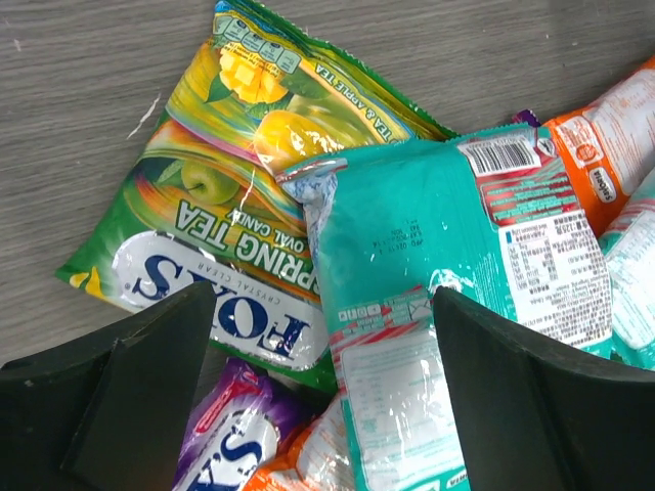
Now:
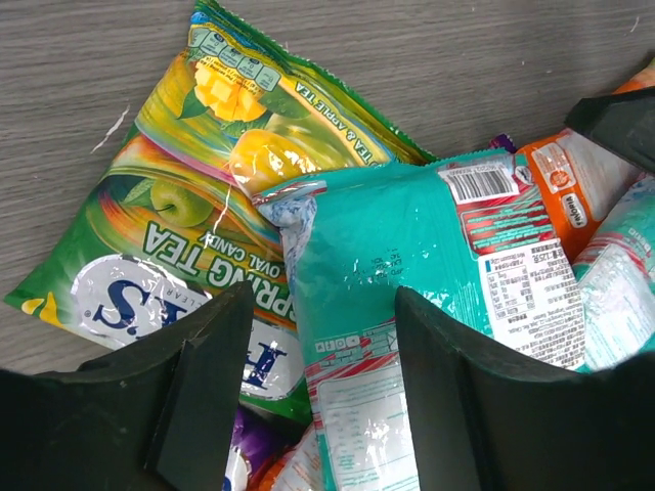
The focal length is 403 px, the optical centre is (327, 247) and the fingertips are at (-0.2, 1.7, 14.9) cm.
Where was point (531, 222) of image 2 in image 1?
[554, 193]
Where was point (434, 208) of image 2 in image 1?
[453, 181]
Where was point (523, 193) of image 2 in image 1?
[545, 165]
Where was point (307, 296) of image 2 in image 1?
[330, 268]
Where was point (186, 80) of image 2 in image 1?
[212, 66]
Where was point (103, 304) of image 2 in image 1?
[141, 277]
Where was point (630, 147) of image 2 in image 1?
out of view
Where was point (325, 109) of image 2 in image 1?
[345, 89]
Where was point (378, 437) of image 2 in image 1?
[400, 402]
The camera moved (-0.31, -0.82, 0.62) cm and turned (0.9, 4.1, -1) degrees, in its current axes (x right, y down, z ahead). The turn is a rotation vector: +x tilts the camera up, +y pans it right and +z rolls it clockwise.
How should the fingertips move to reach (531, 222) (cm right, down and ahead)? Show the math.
Same point in image 1: (554, 193)
Lens distortion: small, but the point shifts too little to triangulate reliably
Estimated depth ≈ 17.6 cm
Right of the camera = (x - centre x) * depth / focal length = (531 - 327) * 17.6 / 403 = 8.9 cm
Down from the camera = (y - centre y) * depth / focal length = (222 - 247) * 17.6 / 403 = -1.1 cm
From the fingertips = (right, down, depth) - fingertips = (8.9, -1.1, 17.6) - (-0.2, 1.7, 14.9) = (9.1, -2.8, 2.7) cm
Between the fingers? no
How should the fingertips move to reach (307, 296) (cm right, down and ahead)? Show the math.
Same point in image 1: (330, 268)
Lens distortion: small
With the camera's turn undone = (330, 268) rotated by (-0.9, -4.1, 1) degrees = (301, 274)
Parallax in y = 274 - 296 = -22 px
Pixels from centre = 274 - 247 = 27 px
Depth = (focal length * move down - pixels from centre * move ahead) / parallax = (403 * (-0.82) - 27 * 0.62) / (-22) = (-330.46 - 16.74) / (-22) = -347.2 / (-22) = 15.8 cm
Right of the camera = (x - centre x) * depth / focal length = (307 - 327) * 15.8 / 403 = -0.8 cm
Down from the camera = (y - centre y) * depth / focal length = (296 - 247) * 15.8 / 403 = 1.9 cm
From the fingertips = (right, down, depth) - fingertips = (-0.8, 1.9, 15.8) - (-0.2, 1.7, 14.9) = (-0.6, 0.2, 0.9) cm
Between the fingers? yes
